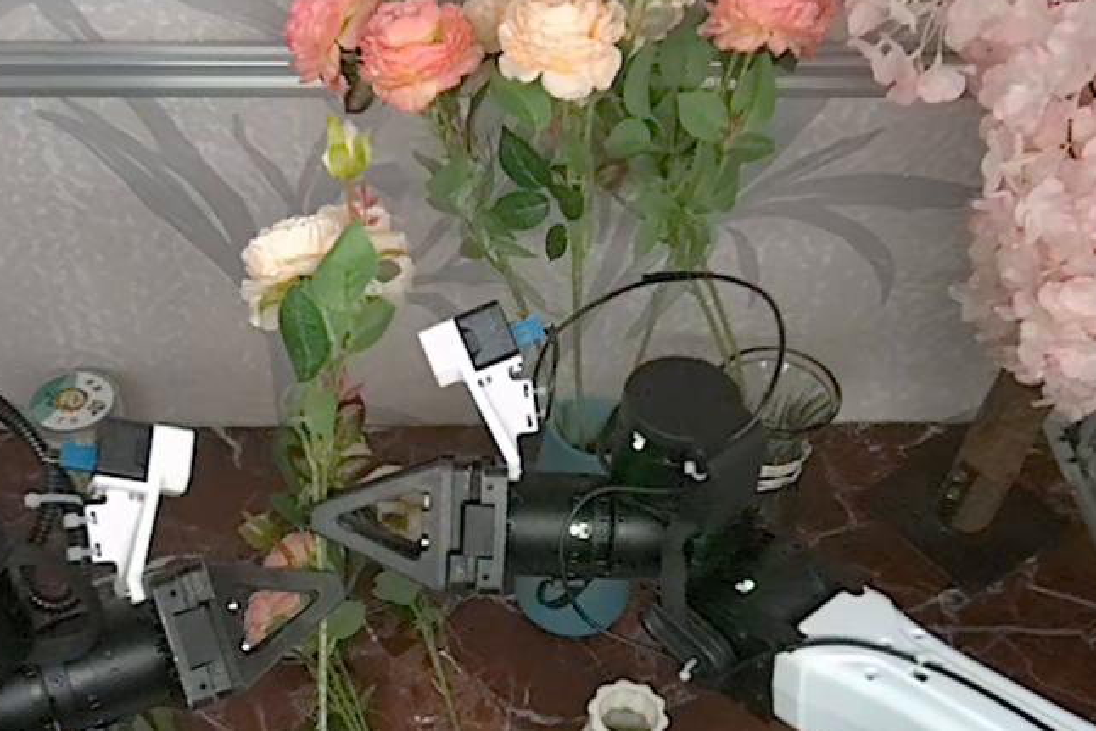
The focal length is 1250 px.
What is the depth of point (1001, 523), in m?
1.141
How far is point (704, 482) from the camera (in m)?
0.580
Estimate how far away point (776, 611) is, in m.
0.598
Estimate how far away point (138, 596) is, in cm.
59.6
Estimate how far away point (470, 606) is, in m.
1.104
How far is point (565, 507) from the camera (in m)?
0.641
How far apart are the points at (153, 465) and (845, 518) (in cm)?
76.3
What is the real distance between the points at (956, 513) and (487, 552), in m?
0.680
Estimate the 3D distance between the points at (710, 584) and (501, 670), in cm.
45.1
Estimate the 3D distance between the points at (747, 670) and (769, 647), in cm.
2.3
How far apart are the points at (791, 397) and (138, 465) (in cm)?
58.6
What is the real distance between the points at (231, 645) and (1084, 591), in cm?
84.9
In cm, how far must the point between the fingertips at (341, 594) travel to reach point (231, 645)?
6.6
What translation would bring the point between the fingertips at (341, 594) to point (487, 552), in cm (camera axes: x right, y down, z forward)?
7.5, -2.2, -2.8
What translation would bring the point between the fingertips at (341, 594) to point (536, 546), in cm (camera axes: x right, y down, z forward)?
10.1, -2.5, -0.5
